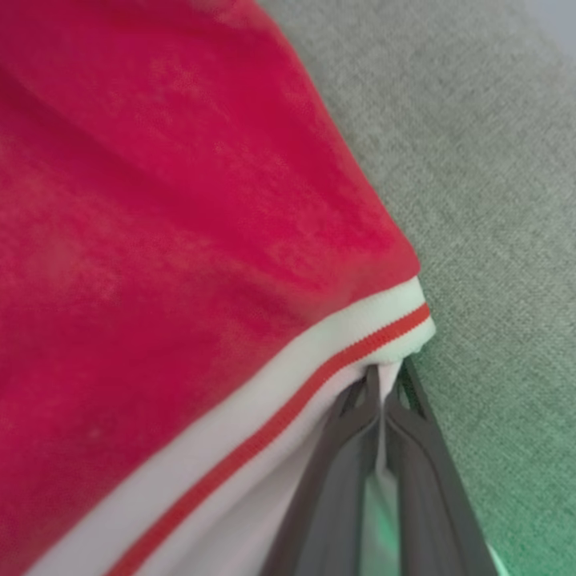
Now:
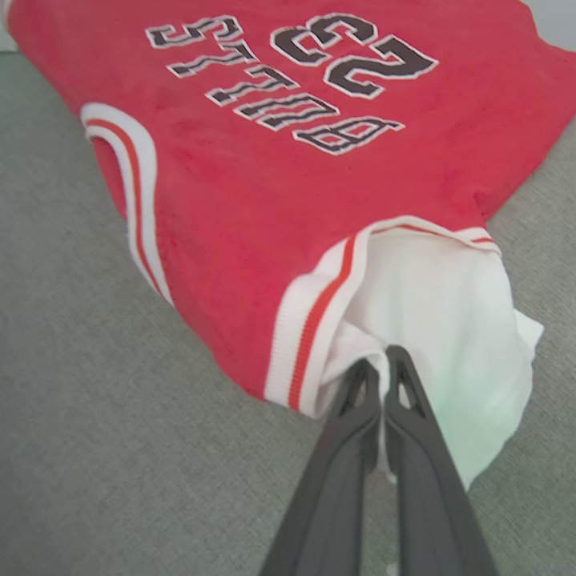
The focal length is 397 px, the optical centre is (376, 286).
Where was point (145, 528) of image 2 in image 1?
out of view
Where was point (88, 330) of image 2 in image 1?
out of view
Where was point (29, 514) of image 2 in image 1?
out of view
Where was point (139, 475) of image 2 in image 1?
out of view
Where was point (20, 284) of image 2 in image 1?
out of view
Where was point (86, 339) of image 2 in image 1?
out of view
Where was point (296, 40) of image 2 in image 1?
out of view
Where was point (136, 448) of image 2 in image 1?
out of view
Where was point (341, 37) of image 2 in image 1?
out of view
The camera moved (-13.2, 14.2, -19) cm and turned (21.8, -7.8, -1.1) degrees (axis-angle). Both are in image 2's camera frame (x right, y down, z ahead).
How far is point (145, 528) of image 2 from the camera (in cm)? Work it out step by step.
In image 1: out of view, so can't triangulate
Depth by eye: about 17.4 cm
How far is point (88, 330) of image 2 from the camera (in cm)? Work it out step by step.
In image 1: out of view, so can't triangulate
Depth by eye: about 20.5 cm
